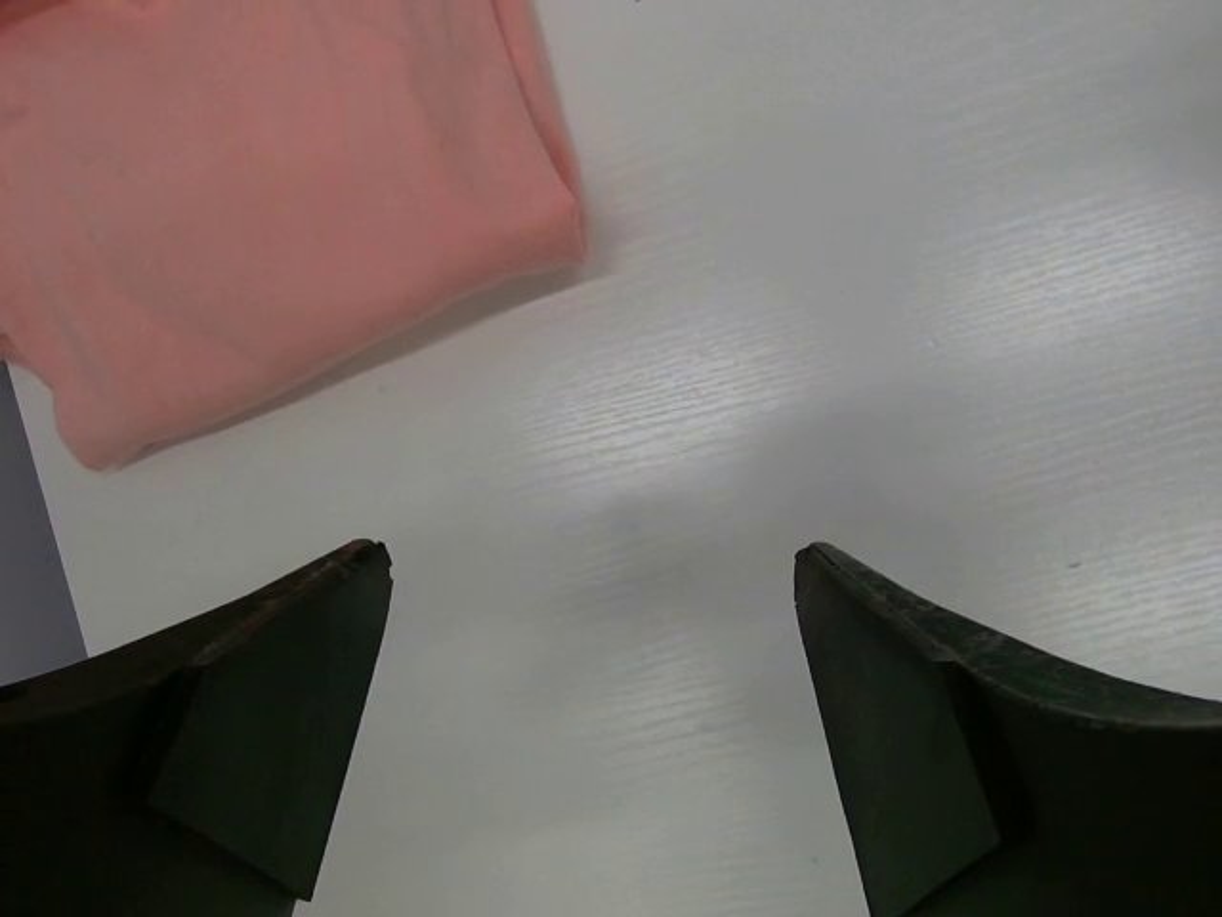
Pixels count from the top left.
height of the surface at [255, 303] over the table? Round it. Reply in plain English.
It's 3 centimetres up.
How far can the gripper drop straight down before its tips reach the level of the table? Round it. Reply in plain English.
I'd estimate 10 centimetres.
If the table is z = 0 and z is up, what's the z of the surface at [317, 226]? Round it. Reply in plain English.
Its height is 4 centimetres.
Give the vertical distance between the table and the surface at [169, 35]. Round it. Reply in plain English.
Its height is 4 centimetres.
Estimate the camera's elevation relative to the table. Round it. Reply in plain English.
It's 25 centimetres up.
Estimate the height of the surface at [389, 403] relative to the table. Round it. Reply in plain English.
It's 0 centimetres up.
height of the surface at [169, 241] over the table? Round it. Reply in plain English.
Its height is 4 centimetres.
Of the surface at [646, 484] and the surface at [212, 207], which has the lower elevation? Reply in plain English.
The surface at [646, 484] is lower.
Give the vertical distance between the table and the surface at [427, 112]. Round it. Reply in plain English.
Its height is 4 centimetres.
